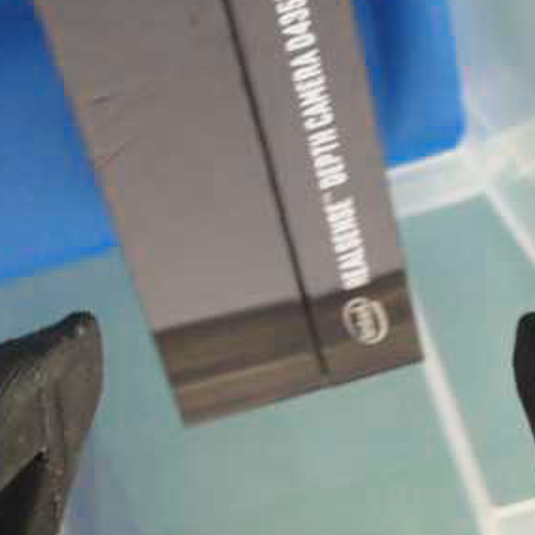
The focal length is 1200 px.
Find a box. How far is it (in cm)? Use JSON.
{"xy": [213, 102], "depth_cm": 21.5}
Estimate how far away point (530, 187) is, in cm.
29.3
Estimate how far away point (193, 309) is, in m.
0.24
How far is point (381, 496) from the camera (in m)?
0.24
